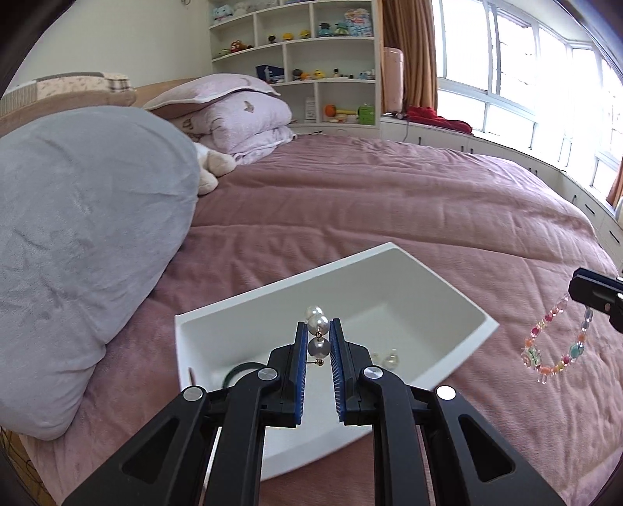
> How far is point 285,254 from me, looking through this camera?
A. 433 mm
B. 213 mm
A. 433 mm
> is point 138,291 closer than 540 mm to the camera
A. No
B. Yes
B. Yes
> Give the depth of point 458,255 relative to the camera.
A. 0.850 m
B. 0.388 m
B. 0.388 m
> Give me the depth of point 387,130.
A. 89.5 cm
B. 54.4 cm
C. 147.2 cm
C. 147.2 cm
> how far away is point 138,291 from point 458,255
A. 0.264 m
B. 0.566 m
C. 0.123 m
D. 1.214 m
B. 0.566 m
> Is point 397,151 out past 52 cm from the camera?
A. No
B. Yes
B. Yes
